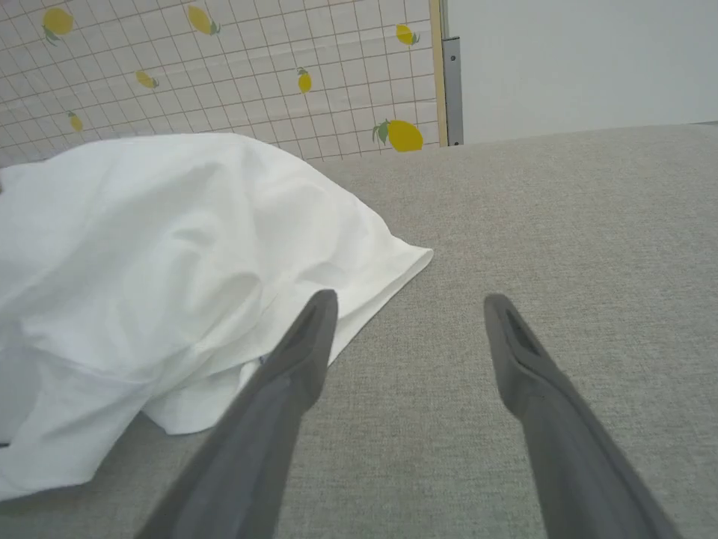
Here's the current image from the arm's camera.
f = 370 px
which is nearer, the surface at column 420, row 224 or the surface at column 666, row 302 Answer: The nearer one is the surface at column 666, row 302.
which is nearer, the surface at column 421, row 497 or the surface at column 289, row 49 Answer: The nearer one is the surface at column 421, row 497.
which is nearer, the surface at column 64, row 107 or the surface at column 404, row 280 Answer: The nearer one is the surface at column 404, row 280.
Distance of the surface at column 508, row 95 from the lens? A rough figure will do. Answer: I'd estimate 92cm.
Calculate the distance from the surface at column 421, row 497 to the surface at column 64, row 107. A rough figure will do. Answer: I'd say 115cm.
